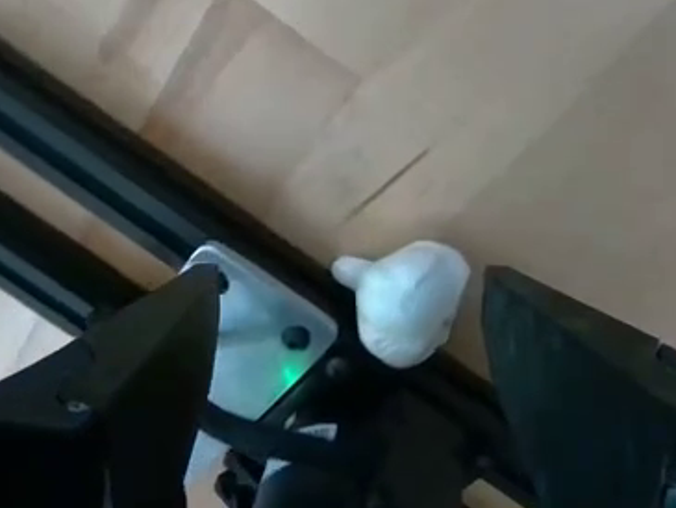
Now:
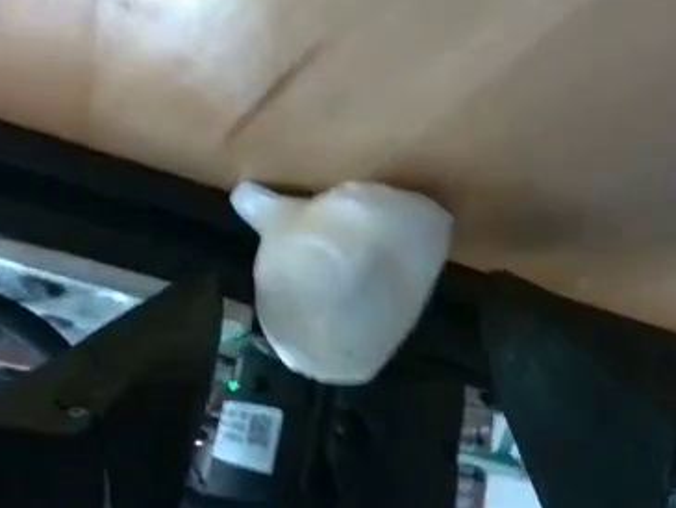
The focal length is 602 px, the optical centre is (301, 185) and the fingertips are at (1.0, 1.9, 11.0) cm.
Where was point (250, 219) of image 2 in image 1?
[346, 280]
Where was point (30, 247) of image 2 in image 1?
[226, 247]
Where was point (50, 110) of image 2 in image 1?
[254, 195]
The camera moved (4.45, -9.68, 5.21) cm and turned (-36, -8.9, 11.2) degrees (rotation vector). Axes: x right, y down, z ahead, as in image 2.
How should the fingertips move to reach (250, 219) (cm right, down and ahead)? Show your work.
Same point in image 1: (346, 280)
Lens distortion: small
With the camera's turn undone = (346, 280) rotated by (36, 8.9, -11.2) degrees = (434, -147)
Parallax in y = -147 - 219 = -366 px
Pixels from centre = -147 - 185 = -332 px
Depth = (focal length * move down - pixels from centre * move ahead) / parallax = (602 * (-9.68) - (-332) * 5.21) / (-366) = (-5827.36 - (-1729.72)) / (-366) = -4097.64 / (-366) = 11.2 cm
Right of the camera = (x - centre x) * depth / focal length = (250 - 301) * 11.2 / 602 = -0.9 cm
Down from the camera = (y - centre y) * depth / focal length = (219 - 185) * 11.2 / 602 = 0.6 cm
Offset = (right, down, depth) - fingertips = (-0.9, 0.6, 11.2) - (1.0, 1.9, 11.0) = (-1.9, -1.3, 0.2) cm
If I closed now, would that point be between the fingertips? maybe
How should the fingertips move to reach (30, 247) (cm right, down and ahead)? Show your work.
Same point in image 1: (226, 247)
Lens distortion: small
With the camera's turn undone = (226, 247) rotated by (36, 8.9, -11.2) degrees = (292, -155)
Parallax in y = -155 - 247 = -402 px
Pixels from centre = -155 - 185 = -340 px
Depth = (focal length * move down - pixels from centre * move ahead) / parallax = (602 * (-9.68) - (-340) * 5.21) / (-402) = (-5827.36 - (-1771.4)) / (-402) = -4055.96 / (-402) = 10.1 cm
Right of the camera = (x - centre x) * depth / focal length = (30 - 301) * 10.1 / 602 = -4.5 cm
Down from the camera = (y - centre y) * depth / focal length = (247 - 185) * 10.1 / 602 = 1.0 cm
Offset = (right, down, depth) - fingertips = (-4.5, 1.0, 10.1) - (1.0, 1.9, 11.0) = (-5.5, -0.9, -0.9) cm
If I closed now, would that point be between the fingertips? no
